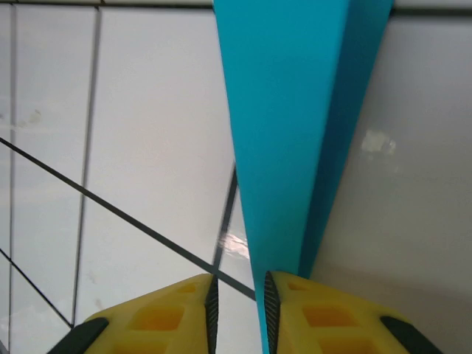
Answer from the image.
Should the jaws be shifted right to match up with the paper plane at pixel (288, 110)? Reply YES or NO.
YES
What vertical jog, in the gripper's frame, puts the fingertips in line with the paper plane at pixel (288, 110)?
up 2.1 in
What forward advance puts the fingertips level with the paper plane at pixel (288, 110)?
0.5 in
